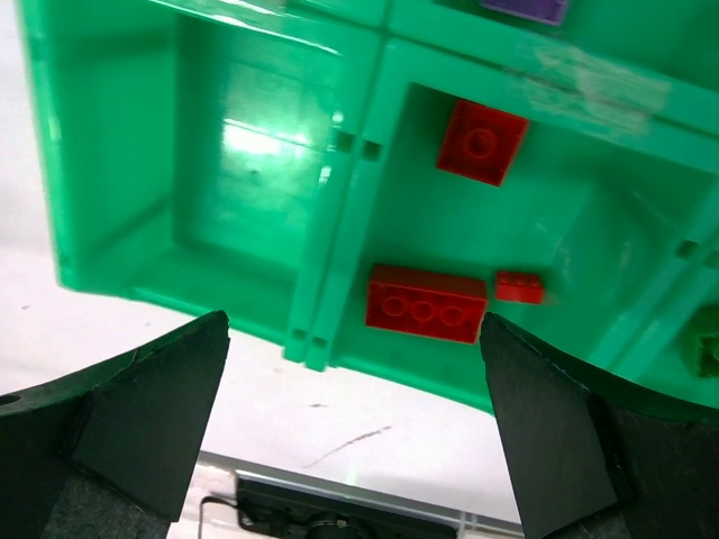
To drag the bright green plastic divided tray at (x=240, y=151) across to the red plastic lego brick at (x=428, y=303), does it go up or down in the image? Down.
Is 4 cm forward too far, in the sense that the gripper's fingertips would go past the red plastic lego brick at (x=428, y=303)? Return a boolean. False
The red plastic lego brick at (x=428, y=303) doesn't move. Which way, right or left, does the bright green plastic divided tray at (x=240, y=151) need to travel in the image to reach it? Right.
